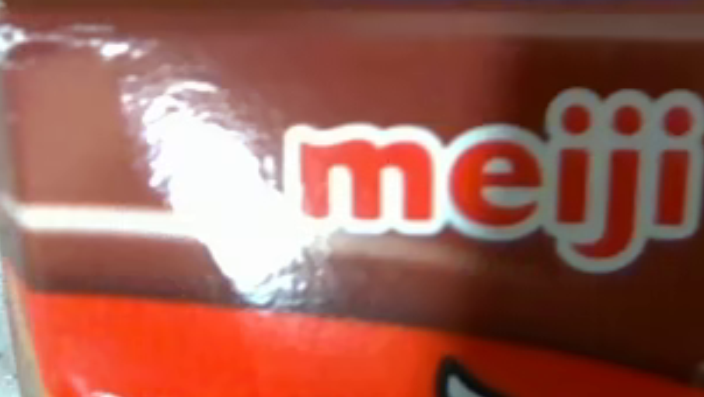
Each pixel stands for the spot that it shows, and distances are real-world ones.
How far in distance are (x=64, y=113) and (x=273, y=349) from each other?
0.022 meters

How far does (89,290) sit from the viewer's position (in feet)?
0.189

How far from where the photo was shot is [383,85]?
0.051m

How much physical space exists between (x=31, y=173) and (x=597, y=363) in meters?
0.043

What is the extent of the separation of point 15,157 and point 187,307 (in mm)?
16

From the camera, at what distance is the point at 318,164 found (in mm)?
53

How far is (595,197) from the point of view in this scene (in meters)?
0.050

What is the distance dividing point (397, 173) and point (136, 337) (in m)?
0.024

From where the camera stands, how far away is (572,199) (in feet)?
0.166

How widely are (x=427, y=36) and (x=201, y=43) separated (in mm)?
15

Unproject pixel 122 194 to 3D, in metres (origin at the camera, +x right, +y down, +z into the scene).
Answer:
(-0.016, 0.000, 0.055)

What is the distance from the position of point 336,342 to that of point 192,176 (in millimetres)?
16

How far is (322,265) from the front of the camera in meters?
0.054

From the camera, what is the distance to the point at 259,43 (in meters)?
0.051

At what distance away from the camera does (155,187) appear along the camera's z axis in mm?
55

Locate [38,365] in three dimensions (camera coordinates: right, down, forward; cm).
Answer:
(-2.4, 1.3, 6.0)

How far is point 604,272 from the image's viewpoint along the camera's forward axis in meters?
0.051

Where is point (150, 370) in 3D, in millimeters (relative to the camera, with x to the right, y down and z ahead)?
(-15, 13, 58)
